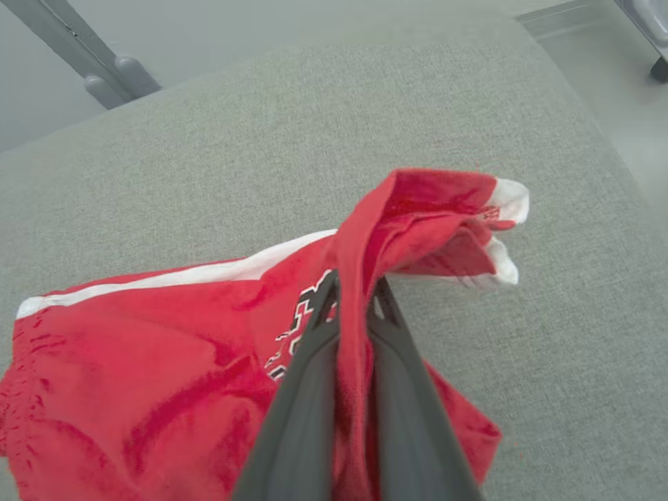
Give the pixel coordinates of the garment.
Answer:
(140, 390)

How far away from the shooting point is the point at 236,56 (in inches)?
24.36

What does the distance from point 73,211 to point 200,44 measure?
45.0 cm

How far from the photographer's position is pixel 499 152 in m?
0.252

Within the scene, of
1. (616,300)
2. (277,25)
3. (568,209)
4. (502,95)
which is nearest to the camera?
(616,300)

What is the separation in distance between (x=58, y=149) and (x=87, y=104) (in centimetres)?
41.7

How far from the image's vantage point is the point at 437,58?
0.994ft

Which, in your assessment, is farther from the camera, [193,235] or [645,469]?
[193,235]

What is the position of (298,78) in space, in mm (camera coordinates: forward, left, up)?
(314, 32, 158)

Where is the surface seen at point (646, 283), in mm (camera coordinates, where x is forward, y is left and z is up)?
(202, -193, -20)

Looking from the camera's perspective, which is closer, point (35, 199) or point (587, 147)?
point (587, 147)

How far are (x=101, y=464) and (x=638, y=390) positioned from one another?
299mm

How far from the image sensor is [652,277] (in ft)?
0.664

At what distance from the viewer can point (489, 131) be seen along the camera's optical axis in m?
0.261

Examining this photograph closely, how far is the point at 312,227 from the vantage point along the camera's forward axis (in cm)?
24.5

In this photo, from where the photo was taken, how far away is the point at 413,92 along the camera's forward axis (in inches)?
11.34

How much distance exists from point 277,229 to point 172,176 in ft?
0.360

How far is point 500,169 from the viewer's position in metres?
0.245
